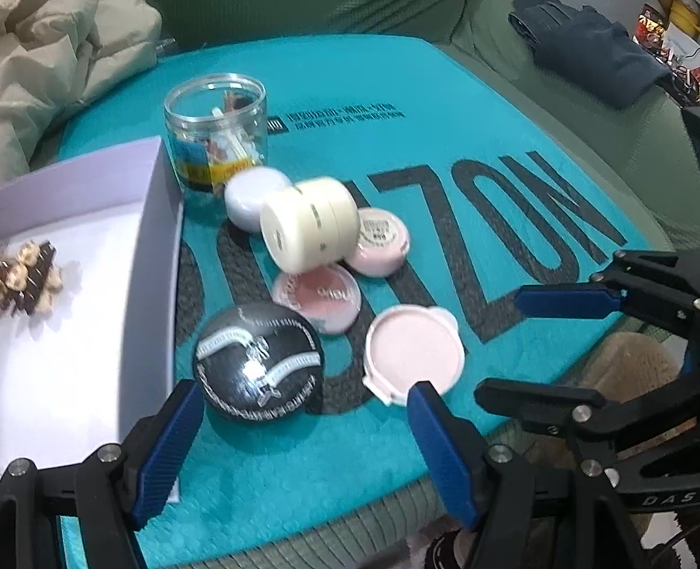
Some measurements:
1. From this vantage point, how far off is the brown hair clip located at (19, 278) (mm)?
140 millimetres.
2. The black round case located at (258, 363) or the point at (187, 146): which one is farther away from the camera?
The point at (187, 146).
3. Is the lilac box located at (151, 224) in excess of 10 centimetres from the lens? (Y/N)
Y.
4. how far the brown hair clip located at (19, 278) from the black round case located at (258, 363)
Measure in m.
0.171 metres.
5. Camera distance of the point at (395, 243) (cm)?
22.7 centimetres.
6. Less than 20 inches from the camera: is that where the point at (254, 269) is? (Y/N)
Y.
